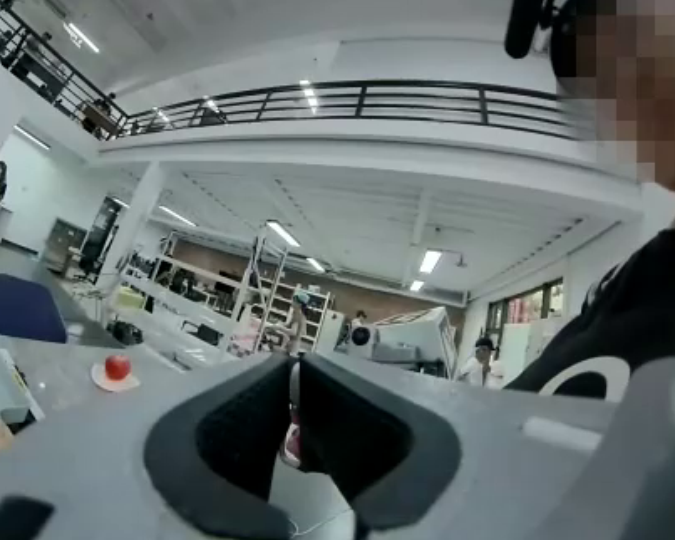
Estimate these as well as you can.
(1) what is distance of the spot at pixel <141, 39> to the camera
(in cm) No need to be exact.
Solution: 315
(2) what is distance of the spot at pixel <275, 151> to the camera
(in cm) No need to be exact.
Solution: 217
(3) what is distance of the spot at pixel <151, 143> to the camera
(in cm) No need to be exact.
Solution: 264
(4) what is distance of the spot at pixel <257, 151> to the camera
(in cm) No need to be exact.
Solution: 223
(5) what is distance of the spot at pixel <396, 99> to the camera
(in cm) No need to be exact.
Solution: 227
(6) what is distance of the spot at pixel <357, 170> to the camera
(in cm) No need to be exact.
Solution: 198
